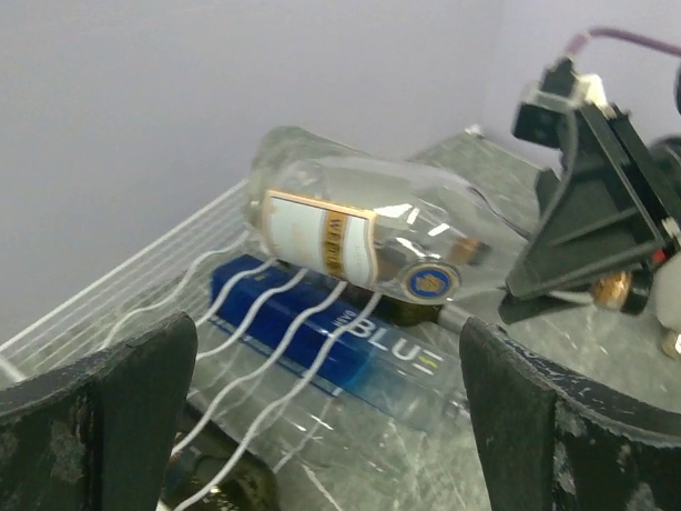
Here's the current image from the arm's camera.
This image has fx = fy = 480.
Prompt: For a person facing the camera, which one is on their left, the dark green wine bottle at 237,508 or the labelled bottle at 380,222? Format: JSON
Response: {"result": "the labelled bottle"}

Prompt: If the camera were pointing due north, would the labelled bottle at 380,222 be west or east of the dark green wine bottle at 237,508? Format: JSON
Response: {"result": "east"}

